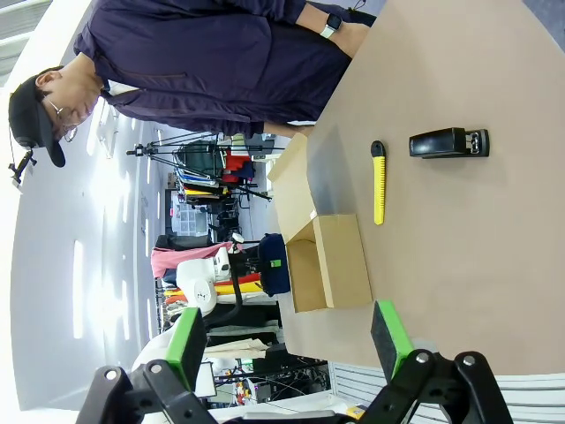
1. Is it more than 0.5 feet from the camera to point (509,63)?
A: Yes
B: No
A
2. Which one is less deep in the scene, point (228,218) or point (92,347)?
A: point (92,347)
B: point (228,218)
A
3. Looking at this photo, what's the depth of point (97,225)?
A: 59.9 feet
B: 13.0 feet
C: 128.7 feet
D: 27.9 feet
B
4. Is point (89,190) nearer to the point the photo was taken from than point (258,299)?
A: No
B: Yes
A
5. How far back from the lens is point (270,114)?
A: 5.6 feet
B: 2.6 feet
B
